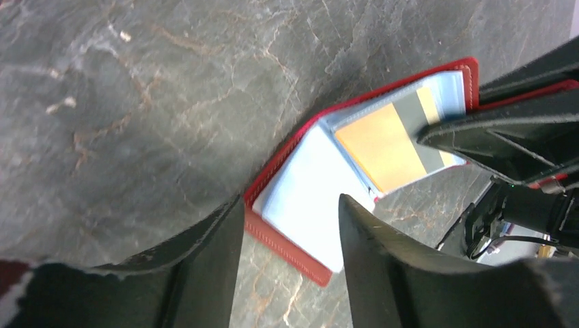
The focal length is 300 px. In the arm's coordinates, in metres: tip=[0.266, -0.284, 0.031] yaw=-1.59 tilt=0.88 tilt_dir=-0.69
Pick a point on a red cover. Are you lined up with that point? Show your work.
Red cover: at (258, 228)
Going straight down, the gripper lands at: (270, 192)
Offset right in the picture ~ -0.007 m
Offset up in the picture ~ -0.021 m
Picture right, in the arm's axes = (cos(yaw), sin(yaw)) = (cos(-1.59), sin(-1.59)) = (-0.019, -1.000)
Picture up, in the arm's axes = (-sin(yaw), cos(yaw)) = (1.000, -0.019)
Move = offset right * picture right + offset up * picture up = -0.007 * (-0.019, -1.000) + (-0.021) * (1.000, -0.019) = (-0.021, 0.007) m
New position = tip + move = (0.266, -0.284) + (-0.021, 0.007) = (0.245, -0.277) m
Length of the move = sqrt((-0.021)**2 + 0.007**2) = 0.022 m
Lined up (within 0.02 m)? 0.022 >= 0.02, so no
